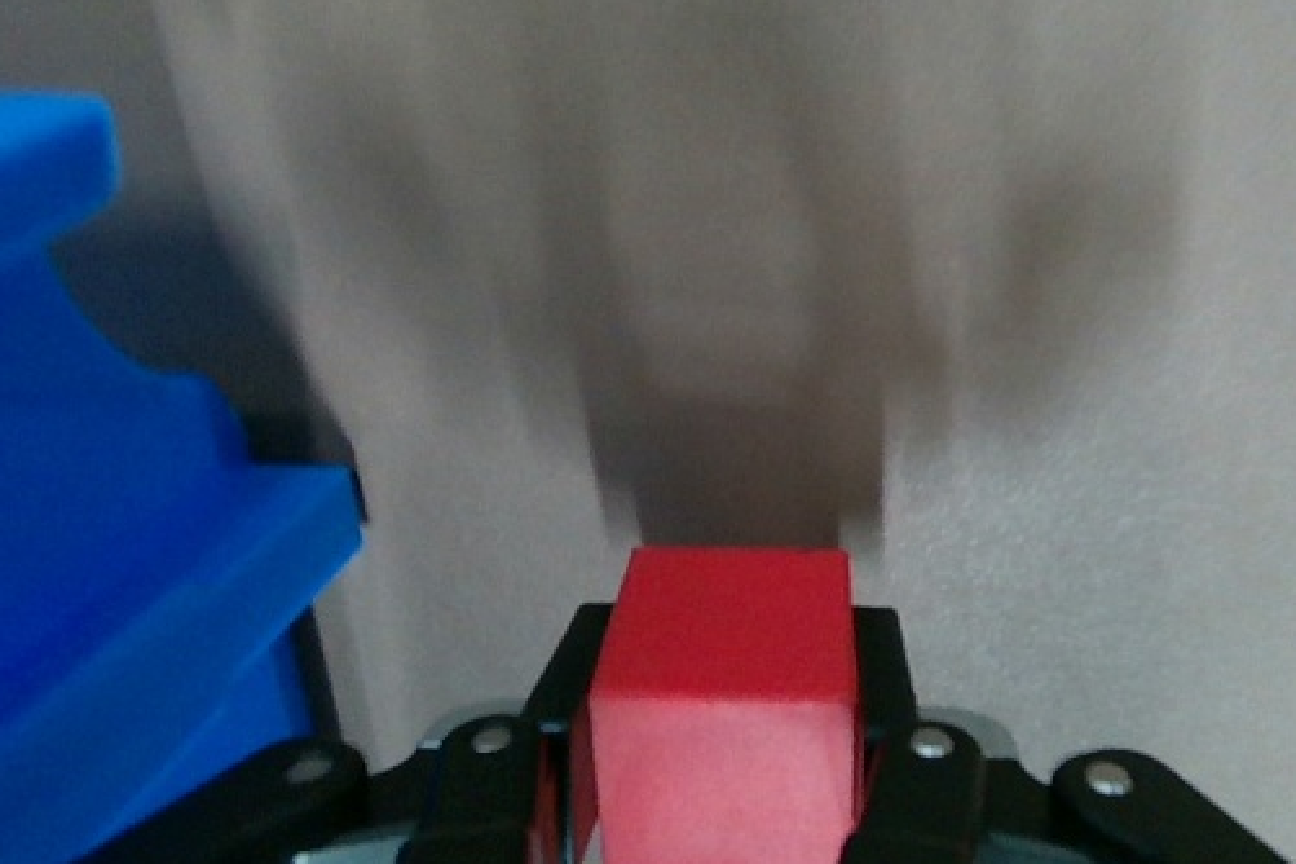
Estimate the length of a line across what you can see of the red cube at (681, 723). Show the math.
Real size ≈ 3.7 cm
Endpoints: (572, 723), (857, 723)
Size in the image = 857 - 572 = 285 px
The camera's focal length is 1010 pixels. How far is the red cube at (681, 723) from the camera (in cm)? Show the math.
Distance from the camera = focal length · real size / size in the image = 1010 · 3.7 / 285 = 13.1 cm
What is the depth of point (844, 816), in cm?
12.9
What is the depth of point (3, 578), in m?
0.131
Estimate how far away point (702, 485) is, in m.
0.188
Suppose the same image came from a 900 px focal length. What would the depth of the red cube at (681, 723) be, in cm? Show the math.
Distance from the camera = focal length · real size / size in the image = 900 · 3.7 / 285 = 11.7 cm
